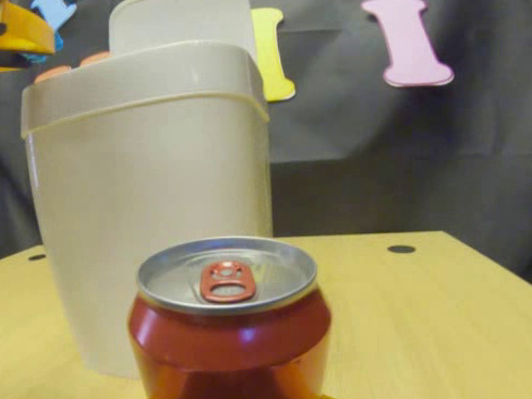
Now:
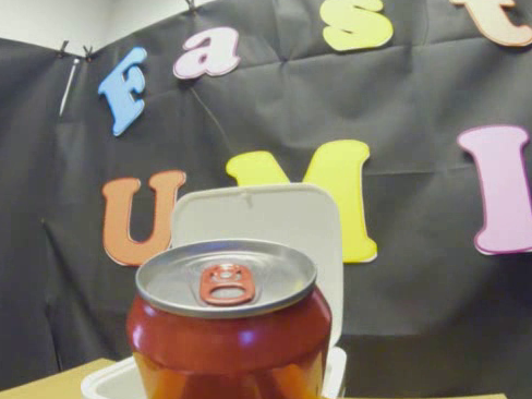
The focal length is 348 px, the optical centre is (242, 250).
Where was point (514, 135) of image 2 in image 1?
[412, 4]
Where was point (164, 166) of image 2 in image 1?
[93, 50]
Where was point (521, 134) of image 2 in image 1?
[419, 3]
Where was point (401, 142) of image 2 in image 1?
[312, 9]
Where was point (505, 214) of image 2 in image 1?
[409, 56]
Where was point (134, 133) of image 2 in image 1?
[65, 30]
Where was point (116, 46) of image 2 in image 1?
out of view
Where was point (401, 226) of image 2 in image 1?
[315, 68]
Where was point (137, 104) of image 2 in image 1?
[70, 8]
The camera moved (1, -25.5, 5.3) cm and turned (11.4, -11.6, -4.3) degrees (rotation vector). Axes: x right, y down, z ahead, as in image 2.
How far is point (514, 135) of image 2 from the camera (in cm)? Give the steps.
Match in image 1: (412, 4)
Lens distortion: too large to triangulate
Depth: about 52.6 cm
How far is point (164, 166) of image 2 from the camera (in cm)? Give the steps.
Match in image 1: (93, 50)
Lens distortion: too large to triangulate
Depth: about 97.1 cm
